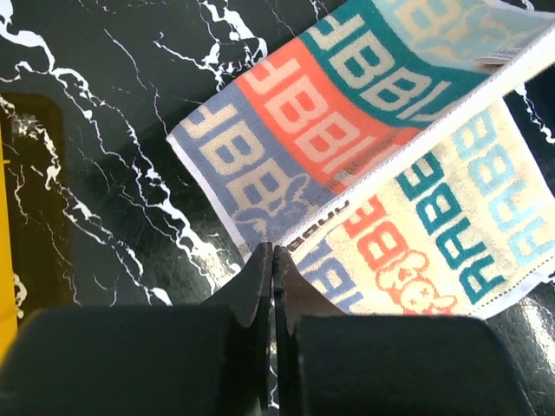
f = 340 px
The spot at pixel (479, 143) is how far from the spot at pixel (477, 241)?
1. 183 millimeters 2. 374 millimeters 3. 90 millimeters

3

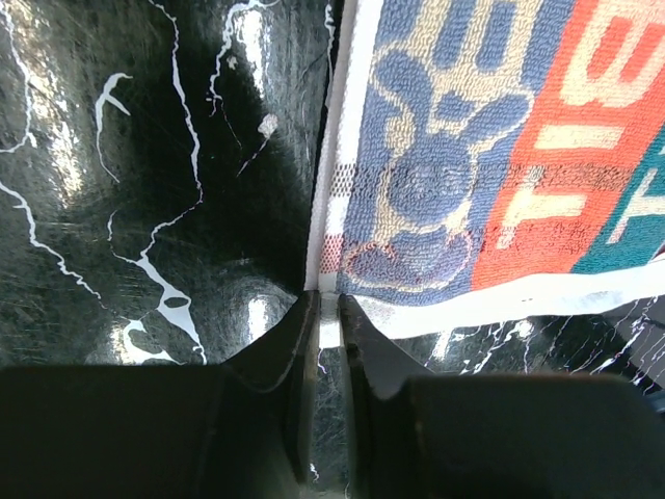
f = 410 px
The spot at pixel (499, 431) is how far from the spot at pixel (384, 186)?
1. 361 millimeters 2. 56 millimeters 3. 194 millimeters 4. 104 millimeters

4

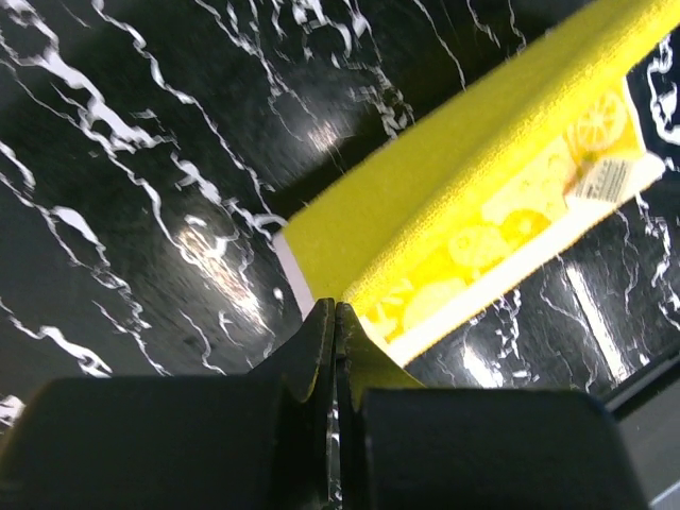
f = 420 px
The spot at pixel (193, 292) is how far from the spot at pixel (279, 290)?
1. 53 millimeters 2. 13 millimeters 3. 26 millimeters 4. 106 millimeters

1

